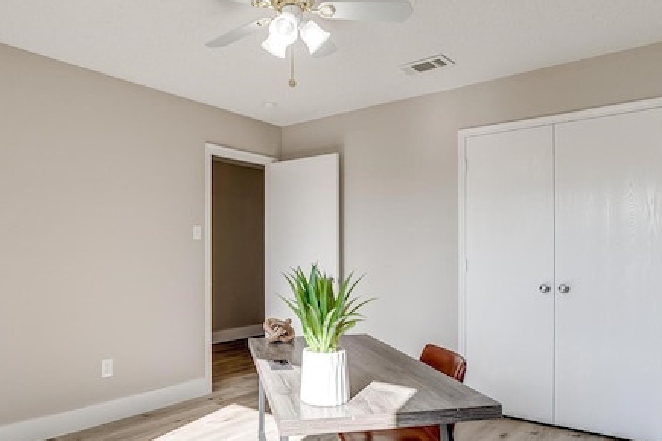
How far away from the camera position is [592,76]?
330 centimetres

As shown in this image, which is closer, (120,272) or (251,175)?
(120,272)

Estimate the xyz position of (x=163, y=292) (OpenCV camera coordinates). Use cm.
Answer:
(-136, 59, 370)

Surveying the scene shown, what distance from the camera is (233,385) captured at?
164 inches

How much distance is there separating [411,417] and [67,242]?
277 centimetres

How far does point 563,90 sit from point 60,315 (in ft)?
12.4

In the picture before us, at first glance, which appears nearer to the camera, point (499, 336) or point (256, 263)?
point (499, 336)

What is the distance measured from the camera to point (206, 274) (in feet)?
13.3

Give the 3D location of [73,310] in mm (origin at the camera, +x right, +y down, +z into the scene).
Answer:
(-1786, 629, 3134)

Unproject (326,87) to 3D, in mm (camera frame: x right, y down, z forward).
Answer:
(-45, -1036, 3801)

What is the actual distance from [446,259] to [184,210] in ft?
7.19

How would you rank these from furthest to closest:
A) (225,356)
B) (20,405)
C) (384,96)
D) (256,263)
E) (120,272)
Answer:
(256,263) > (225,356) > (384,96) > (120,272) > (20,405)

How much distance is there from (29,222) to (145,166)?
37.7 inches

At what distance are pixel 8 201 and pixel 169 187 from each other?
1.18 m

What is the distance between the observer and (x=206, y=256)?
4054 mm

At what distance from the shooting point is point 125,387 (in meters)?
3.38

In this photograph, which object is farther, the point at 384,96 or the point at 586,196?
the point at 384,96

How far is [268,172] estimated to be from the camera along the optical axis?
4779 millimetres

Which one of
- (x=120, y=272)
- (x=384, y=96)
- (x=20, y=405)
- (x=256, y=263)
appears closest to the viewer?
(x=20, y=405)

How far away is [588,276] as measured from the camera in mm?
3179

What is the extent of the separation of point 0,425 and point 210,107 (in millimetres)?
2867

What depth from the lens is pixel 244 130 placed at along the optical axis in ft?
14.9

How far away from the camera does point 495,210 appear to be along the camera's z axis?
3582mm
